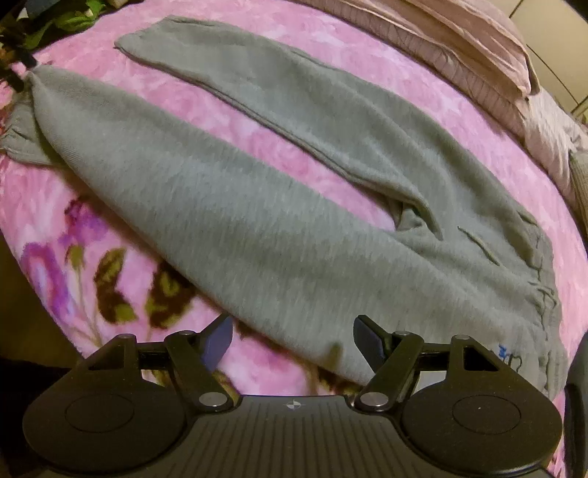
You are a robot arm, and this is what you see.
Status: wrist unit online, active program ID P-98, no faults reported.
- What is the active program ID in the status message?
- The program ID is P-98.
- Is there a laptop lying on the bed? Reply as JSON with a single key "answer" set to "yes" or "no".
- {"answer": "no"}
- So how far away from us is the point at (198, 378) in this picture? No need to be exact. Write numbers in words.
- Sixty-eight millimetres.
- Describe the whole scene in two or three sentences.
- A grey long-sleeved top lies spread across a bed with a pink floral cover. Pale pink bedding or pillows are at the upper right, and dark machinery is partly visible at the left edge. The black jaws of a gripper fill the bottom of the view.
- Identify whichever of the point at (311, 167) and the point at (445, 78) lies farther from the camera.
- The point at (445, 78).
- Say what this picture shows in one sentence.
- A grey long-sleeved garment is spread out on a pink floral bed cover, with black gripper parts along the bottom of the view.
- What's the camera's distance to the point at (295, 309)? No need to be exact. Write numbers in words.
- One hundred eighty-three millimetres.
